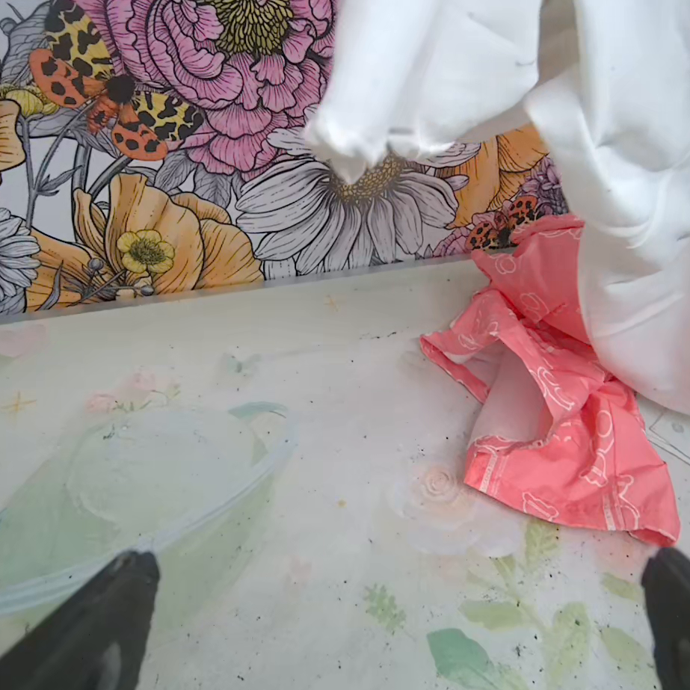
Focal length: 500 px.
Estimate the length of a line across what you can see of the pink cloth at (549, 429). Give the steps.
Real size ≈ 29.4 cm
Edges: (489, 255), (584, 529)
Apparent size = √((584 - 489)² + (529 - 255)²) = 290 px
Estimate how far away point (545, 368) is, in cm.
49.9
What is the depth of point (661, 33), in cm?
27.5
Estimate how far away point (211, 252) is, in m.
0.64
